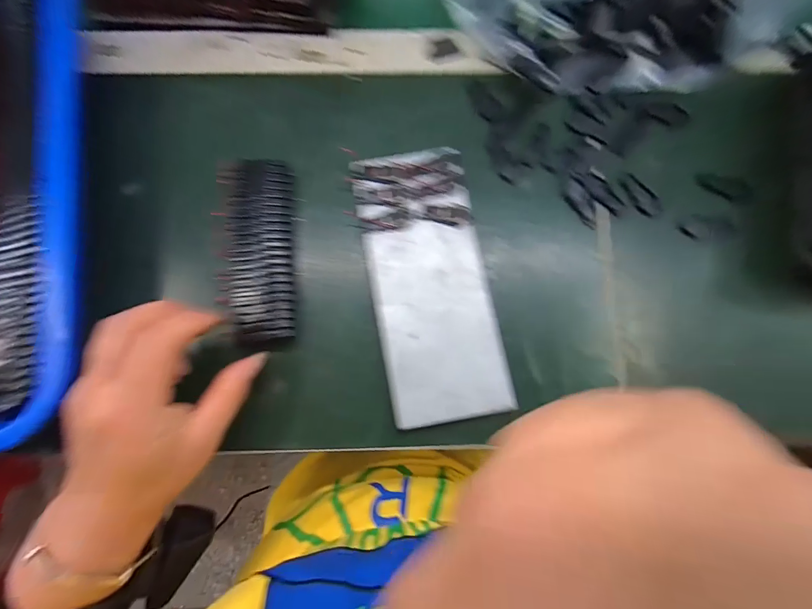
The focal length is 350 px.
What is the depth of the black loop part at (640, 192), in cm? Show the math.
Endpoints: (620, 177), (658, 215)
Physical size ≈ 4.2 cm
Size in pixels = sqrt((658 - 620)^2 + (215 - 177)^2) = 54 px
Distance from the camera = focal length * physical size / size in pixels = 350 * 4.2 / 54 = 27.2 cm
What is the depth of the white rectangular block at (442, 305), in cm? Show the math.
Endpoints: (406, 152), (455, 422)
Physical size ≈ 19.9 cm
Size in pixels = sqrt((455 - 406)^2 + (422 - 152)^2) = 274 px
Distance from the camera = focal length * physical size / size in pixels = 350 * 19.9 / 274 = 25.4 cm
